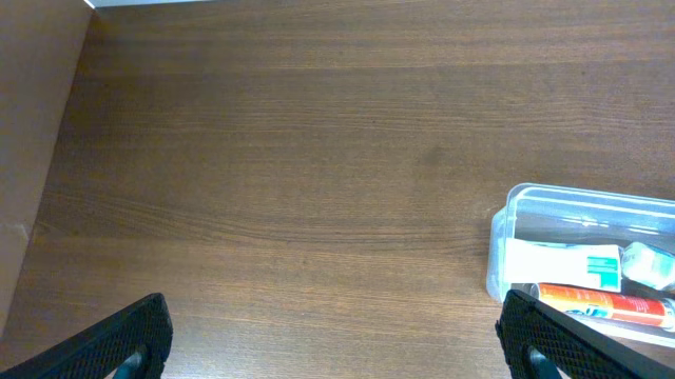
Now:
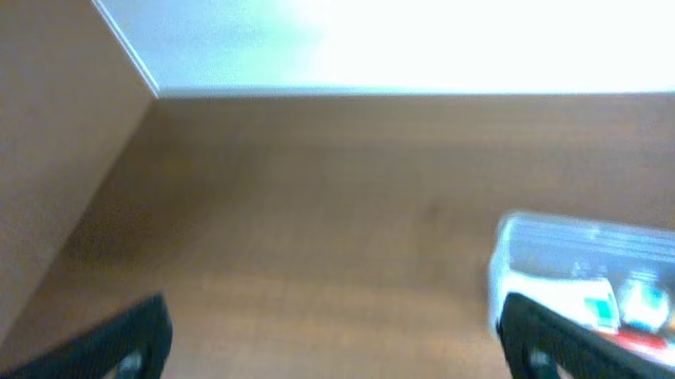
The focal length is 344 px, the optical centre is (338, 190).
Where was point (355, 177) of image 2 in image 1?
[344, 118]
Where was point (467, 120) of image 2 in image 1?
[479, 33]
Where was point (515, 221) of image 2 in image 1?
[525, 191]
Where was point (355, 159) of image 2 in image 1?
[343, 93]
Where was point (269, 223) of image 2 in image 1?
[251, 180]
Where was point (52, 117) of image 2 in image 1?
out of view
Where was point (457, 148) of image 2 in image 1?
[464, 75]
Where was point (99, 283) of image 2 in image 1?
[82, 255]
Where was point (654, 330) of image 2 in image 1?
[657, 288]
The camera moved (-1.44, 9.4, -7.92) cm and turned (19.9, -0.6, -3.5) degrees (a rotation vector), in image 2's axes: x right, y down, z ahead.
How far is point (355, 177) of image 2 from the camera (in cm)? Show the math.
In image 1: (344, 118)
Lens distortion: small
With the camera's turn undone = (344, 118) rotated by (-19.9, 0.6, 3.5) degrees = (348, 239)
Parallax in y = 239 - 177 = 62 px
Pixels from centre = 239 - 190 = 49 px
Depth = (focal length * move down - pixels from centre * move ahead) / parallax = (344 * 9.4 - 49 * (-7.92)) / 62 = (3233.6 - (-388.08)) / 62 = 3621.68 / 62 = 58.4 cm
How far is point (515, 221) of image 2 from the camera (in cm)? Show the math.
In image 1: (525, 191)
Lens distortion: small
With the camera's turn undone = (525, 191) rotated by (-19.9, 0.6, 3.5) degrees = (539, 329)
Parallax in y = 329 - 221 = 108 px
Pixels from centre = 329 - 190 = 139 px
Depth = (focal length * move down - pixels from centre * move ahead) / parallax = (344 * 9.4 - 139 * (-7.92)) / 108 = (3233.6 - (-1100.88)) / 108 = 4334.48 / 108 = 40.1 cm
